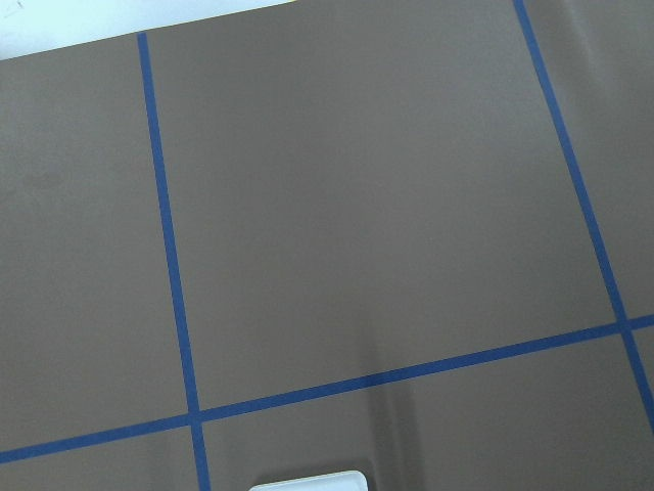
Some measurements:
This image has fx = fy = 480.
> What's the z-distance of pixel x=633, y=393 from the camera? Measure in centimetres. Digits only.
42.3
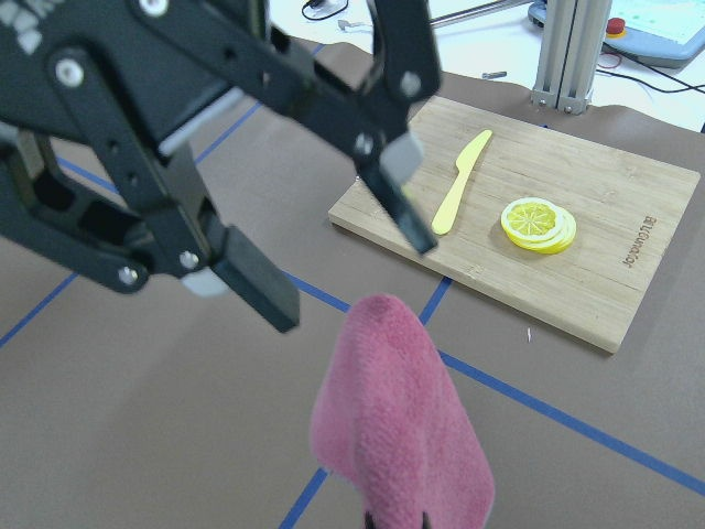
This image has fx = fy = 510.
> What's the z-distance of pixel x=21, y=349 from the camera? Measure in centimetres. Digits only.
56.3
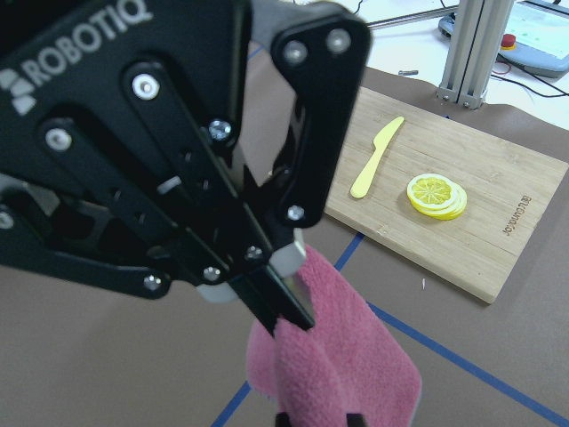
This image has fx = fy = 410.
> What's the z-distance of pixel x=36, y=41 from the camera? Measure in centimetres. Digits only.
8.6
